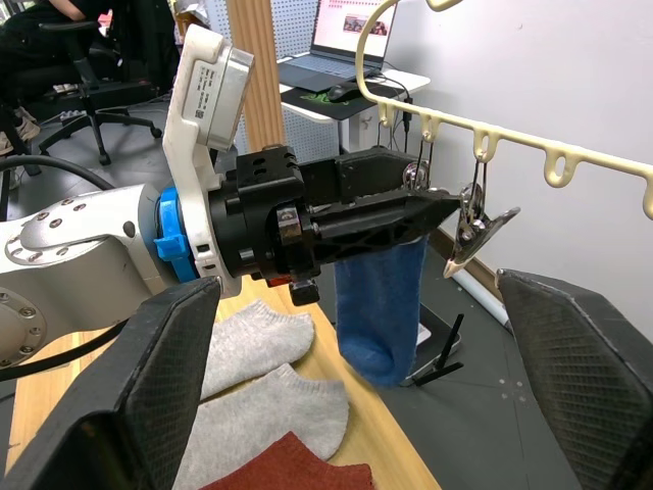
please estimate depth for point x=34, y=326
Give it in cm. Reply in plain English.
From the viewpoint of this photo, point x=34, y=326 is 16.7 centimeters away.
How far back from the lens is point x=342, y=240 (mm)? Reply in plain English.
The z-distance from the camera to point x=342, y=240 is 173 millimeters.
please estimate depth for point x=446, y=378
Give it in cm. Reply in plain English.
The range from the camera to point x=446, y=378 is 102.3 centimeters.
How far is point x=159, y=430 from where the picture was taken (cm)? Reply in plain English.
Relative to the camera, point x=159, y=430 sits at a depth of 6.7 centimeters.
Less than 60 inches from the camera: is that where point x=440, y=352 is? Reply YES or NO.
YES
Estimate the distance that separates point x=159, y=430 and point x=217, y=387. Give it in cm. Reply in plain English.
The estimated distance from point x=217, y=387 to point x=159, y=430 is 28.9 centimeters.
